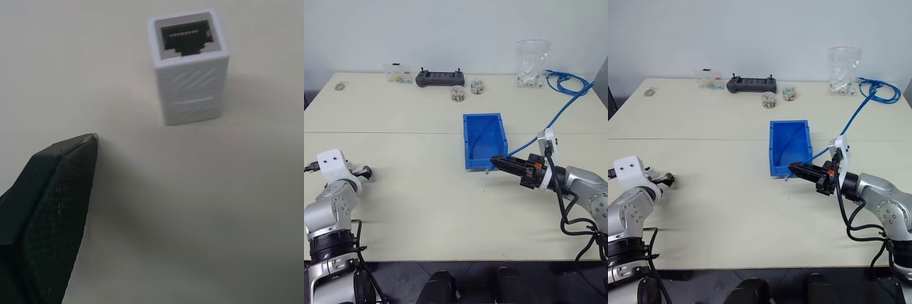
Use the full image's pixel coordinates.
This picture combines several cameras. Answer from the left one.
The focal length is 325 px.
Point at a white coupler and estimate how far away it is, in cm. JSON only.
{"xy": [189, 65], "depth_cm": 8.2}
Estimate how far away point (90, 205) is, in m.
0.096
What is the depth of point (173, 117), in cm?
10.2
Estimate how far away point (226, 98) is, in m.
0.110
